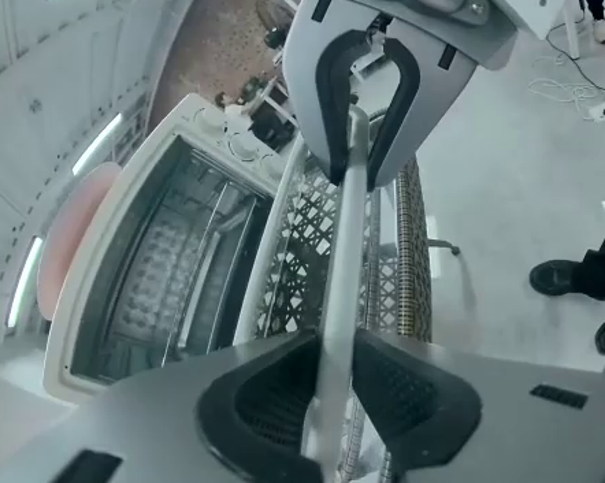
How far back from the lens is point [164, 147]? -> It's about 238 millimeters away.
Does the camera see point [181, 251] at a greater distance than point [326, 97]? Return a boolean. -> True
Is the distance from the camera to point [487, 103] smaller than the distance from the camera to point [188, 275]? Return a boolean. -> False
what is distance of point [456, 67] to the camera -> It's 67 millimeters away.
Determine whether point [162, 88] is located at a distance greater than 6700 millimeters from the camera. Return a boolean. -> False
